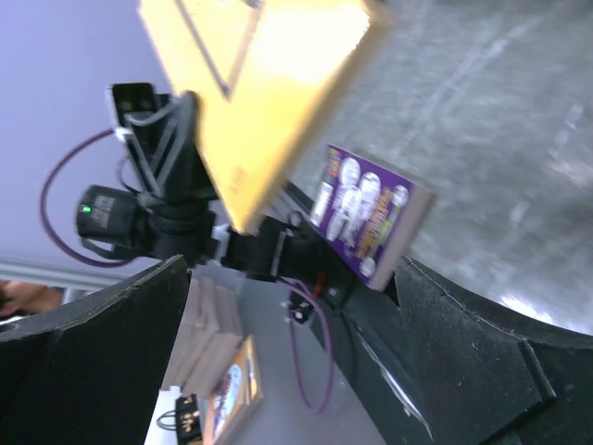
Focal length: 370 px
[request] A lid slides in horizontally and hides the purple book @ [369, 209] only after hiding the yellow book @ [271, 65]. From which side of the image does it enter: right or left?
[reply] left
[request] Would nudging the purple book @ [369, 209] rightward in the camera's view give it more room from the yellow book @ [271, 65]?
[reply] yes
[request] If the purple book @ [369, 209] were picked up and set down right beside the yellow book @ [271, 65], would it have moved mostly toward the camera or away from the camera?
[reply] toward the camera
